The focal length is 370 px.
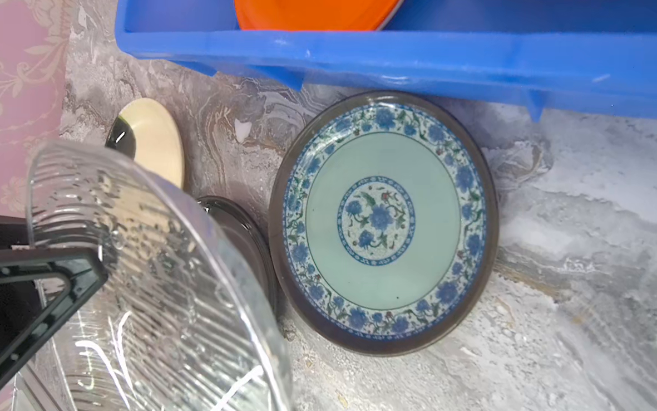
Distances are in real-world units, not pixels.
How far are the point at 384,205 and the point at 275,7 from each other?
0.507ft

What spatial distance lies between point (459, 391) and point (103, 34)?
0.526m

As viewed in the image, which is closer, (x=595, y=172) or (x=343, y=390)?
(x=595, y=172)

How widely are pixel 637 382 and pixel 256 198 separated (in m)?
0.249

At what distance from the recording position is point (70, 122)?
1.637ft

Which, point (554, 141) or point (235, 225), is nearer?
point (554, 141)

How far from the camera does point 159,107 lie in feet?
1.170

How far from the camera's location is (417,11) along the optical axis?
239 millimetres

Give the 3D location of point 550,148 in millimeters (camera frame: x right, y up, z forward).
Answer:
(111, 26, 205)

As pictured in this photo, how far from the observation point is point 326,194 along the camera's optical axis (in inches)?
10.62

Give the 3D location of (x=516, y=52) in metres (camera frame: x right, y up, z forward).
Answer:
(0.056, 0.043, 0.124)

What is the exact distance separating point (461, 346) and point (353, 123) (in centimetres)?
14.3

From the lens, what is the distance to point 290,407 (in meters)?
0.080

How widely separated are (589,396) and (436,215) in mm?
108

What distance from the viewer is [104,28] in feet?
1.502

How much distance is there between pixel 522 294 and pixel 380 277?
0.078m

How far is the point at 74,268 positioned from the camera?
141 mm

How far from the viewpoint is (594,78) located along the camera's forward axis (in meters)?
0.115

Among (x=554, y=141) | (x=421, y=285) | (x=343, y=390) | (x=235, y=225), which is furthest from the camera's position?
(x=235, y=225)

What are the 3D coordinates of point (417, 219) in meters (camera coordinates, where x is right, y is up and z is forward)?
(0.053, -0.008, 0.235)

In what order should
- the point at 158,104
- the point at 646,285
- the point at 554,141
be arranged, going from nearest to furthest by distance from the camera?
the point at 646,285 < the point at 554,141 < the point at 158,104

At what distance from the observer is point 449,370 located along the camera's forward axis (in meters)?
0.222

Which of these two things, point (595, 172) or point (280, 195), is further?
point (280, 195)
